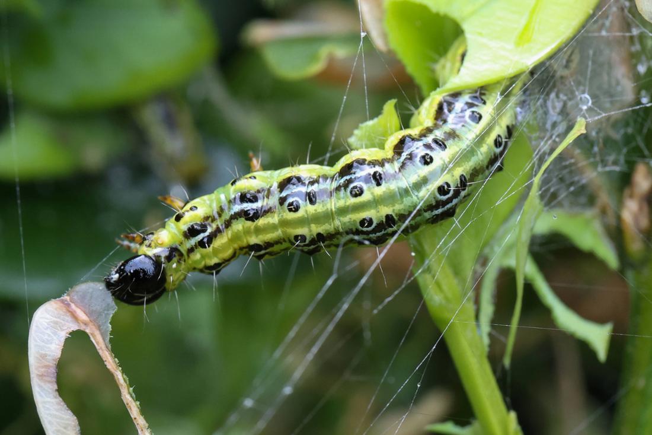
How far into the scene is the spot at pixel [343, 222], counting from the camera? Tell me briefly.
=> Close to 0.061m.
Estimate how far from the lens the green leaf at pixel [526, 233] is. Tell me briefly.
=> Maybe 0.059m.
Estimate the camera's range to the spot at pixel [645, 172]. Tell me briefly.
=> 0.069m or so.
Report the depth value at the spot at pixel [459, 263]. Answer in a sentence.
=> Its depth is about 0.060m.
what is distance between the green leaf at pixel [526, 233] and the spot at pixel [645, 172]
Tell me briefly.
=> Just about 0.016m.
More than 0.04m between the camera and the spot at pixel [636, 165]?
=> yes
